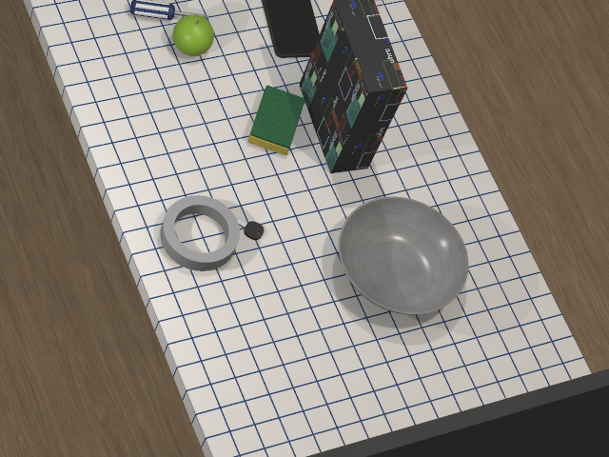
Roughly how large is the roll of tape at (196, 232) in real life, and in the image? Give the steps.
True size ≈ 10.5 cm
Opposite edges: (163, 221), (236, 245)
Size in pixels = sqrt((236 - 163)^2 + (245 - 221)^2) = 77 px
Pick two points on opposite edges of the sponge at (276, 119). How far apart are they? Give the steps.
True size ≈ 5.8 cm
Opposite edges: (257, 114), (296, 126)
Size in pixels = sqrt((296 - 257)^2 + (126 - 114)^2) = 41 px
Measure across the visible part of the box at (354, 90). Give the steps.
True size ≈ 20.5 cm
Opposite edges: (328, 14), (376, 150)
Size in pixels = sqrt((376 - 328)^2 + (150 - 14)^2) = 144 px
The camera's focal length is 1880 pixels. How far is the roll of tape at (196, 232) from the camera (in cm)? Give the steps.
Depth = focal length * true size / size in pixels = 1880 * 10.5 / 77 = 256.4 cm
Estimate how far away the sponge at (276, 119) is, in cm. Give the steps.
Depth = focal length * true size / size in pixels = 1880 * 5.8 / 41 = 266.0 cm
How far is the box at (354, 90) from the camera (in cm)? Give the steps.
Depth = focal length * true size / size in pixels = 1880 * 20.5 / 144 = 267.6 cm
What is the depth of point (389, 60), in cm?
255.2
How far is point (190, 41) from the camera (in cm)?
269.0
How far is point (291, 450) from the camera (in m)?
2.443
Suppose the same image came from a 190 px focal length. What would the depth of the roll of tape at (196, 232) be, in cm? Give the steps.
Depth = focal length * true size / size in pixels = 190 * 10.5 / 77 = 25.9 cm
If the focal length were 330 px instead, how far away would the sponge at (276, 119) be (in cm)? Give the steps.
Depth = focal length * true size / size in pixels = 330 * 5.8 / 41 = 46.7 cm
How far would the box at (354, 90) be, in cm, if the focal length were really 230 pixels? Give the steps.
Depth = focal length * true size / size in pixels = 230 * 20.5 / 144 = 32.7 cm
